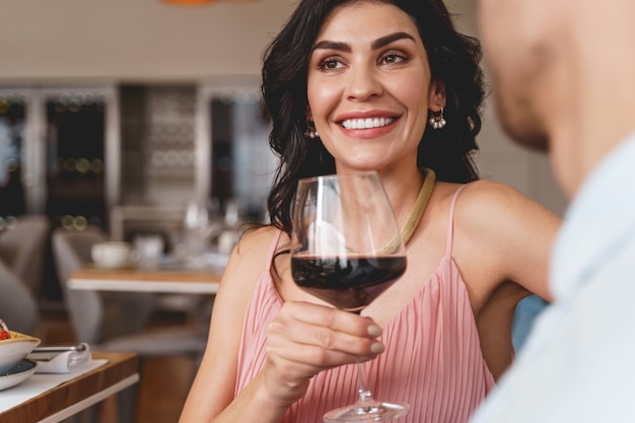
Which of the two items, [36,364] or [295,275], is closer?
[295,275]

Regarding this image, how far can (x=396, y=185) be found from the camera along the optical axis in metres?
1.54

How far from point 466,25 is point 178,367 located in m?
3.24

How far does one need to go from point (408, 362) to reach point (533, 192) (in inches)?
216

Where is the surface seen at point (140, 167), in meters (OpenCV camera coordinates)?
(-1.71, -0.42, 8.05)

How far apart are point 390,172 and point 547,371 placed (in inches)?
42.0

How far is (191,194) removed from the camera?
8.19 meters

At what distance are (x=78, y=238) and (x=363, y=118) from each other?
10.1ft

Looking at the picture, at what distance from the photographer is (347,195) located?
1.03m

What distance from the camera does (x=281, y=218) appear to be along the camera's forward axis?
1.65 metres

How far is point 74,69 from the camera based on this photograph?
7.76 metres

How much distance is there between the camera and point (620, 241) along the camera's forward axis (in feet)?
1.58

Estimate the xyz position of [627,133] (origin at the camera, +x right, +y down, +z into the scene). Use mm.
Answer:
(198, -50, 531)

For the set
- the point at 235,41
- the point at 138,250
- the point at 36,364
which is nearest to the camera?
the point at 36,364

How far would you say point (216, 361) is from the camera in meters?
1.54

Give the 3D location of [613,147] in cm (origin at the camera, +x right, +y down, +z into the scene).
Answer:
(19, -4, 54)

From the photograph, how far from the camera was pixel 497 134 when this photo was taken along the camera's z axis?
6312 mm

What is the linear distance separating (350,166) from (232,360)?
0.42 metres

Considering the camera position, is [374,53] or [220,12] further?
[220,12]

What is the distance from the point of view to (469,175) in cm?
175

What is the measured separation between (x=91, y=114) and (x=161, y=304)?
6.19 feet

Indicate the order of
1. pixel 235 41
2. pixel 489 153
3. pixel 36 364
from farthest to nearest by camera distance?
pixel 235 41
pixel 489 153
pixel 36 364

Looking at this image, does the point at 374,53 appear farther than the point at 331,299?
Yes
